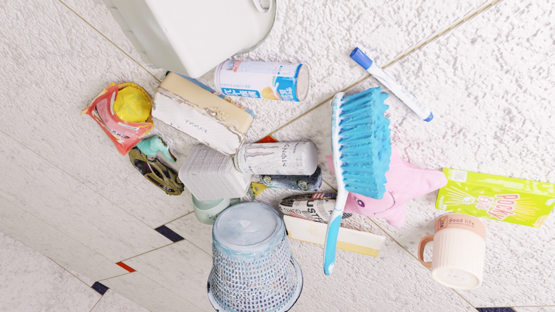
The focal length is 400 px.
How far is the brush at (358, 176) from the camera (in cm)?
60.1
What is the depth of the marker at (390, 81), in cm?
52.9
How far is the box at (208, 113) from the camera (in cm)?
68.8
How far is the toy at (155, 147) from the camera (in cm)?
85.8
